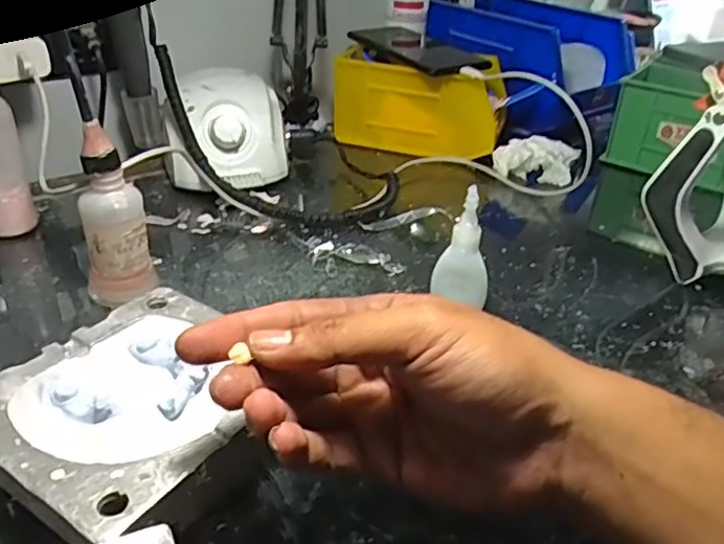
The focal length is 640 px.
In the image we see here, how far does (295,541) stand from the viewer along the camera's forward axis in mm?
275

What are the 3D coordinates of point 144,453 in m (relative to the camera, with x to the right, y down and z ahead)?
(-0.088, 0.073, 0.259)

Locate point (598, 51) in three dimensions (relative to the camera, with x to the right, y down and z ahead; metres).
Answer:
(0.273, -0.254, 0.740)

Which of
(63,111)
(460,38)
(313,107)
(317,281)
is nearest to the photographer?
(317,281)

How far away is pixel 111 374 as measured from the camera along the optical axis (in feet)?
0.977

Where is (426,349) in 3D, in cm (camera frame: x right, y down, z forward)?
(2.3, 2.8, 22.7)

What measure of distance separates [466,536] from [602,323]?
20.4 cm

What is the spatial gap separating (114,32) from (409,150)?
0.295m

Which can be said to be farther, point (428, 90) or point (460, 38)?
point (460, 38)

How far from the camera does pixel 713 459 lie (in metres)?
0.224

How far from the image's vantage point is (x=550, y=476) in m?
0.234

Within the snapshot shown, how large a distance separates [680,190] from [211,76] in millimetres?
406

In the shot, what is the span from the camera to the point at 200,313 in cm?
34.3

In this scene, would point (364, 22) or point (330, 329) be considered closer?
point (330, 329)

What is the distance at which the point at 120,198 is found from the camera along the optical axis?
15.04 inches

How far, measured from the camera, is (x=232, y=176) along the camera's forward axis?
0.541m

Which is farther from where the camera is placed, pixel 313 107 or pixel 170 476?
pixel 313 107

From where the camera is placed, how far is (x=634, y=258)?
50.8 cm

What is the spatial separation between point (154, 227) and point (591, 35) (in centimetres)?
54.6

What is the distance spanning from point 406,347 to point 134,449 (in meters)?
0.121

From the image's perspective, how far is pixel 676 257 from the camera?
1.515 ft

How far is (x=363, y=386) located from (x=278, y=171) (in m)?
0.335

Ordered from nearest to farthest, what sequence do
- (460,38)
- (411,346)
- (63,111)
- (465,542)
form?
(411,346), (465,542), (63,111), (460,38)
